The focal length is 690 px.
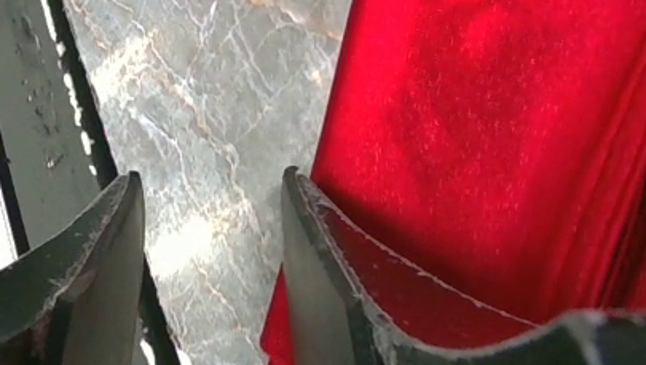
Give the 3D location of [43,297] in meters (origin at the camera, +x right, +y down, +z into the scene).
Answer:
(-0.033, 0.014, 0.080)

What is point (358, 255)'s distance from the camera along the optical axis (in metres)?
0.101

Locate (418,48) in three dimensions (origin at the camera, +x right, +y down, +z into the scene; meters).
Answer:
(0.018, -0.026, 0.136)

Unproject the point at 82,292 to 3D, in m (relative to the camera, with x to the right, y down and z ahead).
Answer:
(-0.029, 0.013, 0.082)

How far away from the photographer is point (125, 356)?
0.114 metres

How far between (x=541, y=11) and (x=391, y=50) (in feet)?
0.094

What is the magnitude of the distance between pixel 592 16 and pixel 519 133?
0.023m

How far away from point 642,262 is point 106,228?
8.5 centimetres

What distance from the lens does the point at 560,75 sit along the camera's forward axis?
0.405 ft

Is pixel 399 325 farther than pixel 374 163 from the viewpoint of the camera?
No

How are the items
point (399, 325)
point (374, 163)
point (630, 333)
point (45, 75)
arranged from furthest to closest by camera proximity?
point (45, 75) → point (374, 163) → point (399, 325) → point (630, 333)

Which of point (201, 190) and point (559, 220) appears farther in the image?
point (201, 190)

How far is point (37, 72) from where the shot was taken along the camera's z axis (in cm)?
20.8

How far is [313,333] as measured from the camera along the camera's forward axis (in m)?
0.104

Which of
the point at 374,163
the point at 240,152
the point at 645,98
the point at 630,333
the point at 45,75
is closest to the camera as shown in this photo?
the point at 630,333

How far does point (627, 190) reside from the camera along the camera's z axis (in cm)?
11.8

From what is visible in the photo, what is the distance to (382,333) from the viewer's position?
7.1 cm

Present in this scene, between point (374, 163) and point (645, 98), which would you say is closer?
point (645, 98)

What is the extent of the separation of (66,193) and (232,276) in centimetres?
6.7

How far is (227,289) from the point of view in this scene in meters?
0.168

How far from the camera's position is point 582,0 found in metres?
0.121

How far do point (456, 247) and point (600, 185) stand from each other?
27 millimetres
